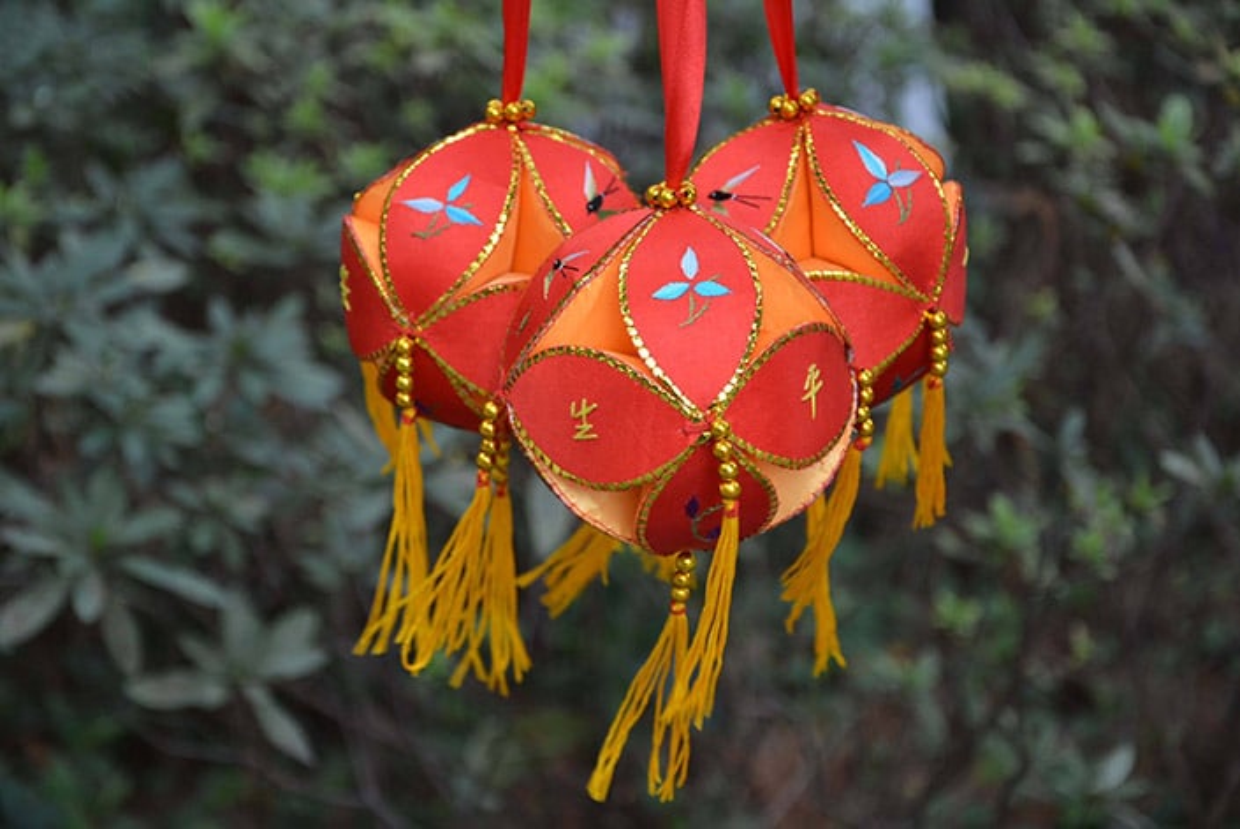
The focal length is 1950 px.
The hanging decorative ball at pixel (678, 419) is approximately 8.6 cm in width.
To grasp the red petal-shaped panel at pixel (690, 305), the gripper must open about 3.4 cm.
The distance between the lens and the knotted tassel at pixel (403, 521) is 57.2 cm.
